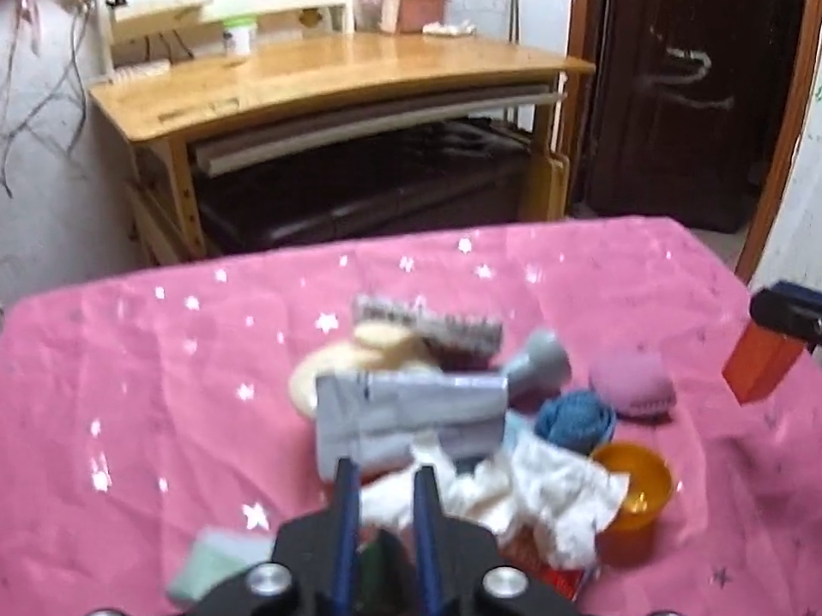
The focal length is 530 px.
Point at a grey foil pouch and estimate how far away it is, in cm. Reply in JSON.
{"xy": [401, 408], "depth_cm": 20.6}
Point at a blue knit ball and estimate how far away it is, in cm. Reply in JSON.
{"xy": [573, 417], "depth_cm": 23.0}
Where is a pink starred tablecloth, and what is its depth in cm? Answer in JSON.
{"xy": [101, 417], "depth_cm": 26.5}
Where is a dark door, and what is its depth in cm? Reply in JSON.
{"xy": [693, 14], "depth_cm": 141.8}
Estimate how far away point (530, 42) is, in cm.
176.4
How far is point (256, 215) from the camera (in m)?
1.025
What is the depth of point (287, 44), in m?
1.274
